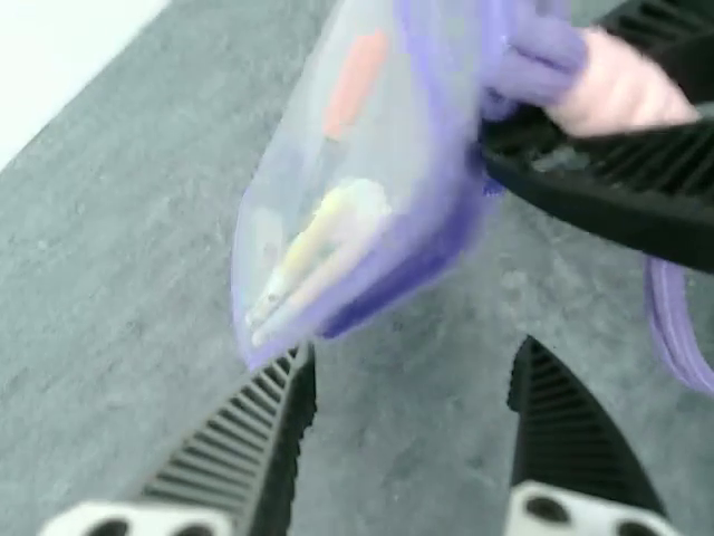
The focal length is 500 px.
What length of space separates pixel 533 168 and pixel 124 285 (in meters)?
0.312

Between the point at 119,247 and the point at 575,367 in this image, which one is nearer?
the point at 575,367

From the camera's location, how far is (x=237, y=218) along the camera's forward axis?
1.109ft

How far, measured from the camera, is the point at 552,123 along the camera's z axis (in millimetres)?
94

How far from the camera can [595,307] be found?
257 mm

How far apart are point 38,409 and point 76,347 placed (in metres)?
0.042

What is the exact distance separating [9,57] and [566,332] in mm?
438

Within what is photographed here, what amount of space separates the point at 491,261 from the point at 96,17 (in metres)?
0.381

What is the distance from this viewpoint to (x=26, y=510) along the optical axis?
29.0 centimetres

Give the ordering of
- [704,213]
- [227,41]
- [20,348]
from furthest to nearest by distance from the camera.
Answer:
[227,41] → [20,348] → [704,213]

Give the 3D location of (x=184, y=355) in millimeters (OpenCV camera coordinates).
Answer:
(-103, 53, 307)

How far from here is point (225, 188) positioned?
1.153ft

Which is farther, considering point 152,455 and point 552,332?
point 152,455

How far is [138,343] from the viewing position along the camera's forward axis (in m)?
0.318

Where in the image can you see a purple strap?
[669, 324]

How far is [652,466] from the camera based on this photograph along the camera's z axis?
0.736 ft

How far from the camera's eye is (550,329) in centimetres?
25.9

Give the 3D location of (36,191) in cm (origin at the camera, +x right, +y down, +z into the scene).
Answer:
(-25.0, -6.1, 39.7)
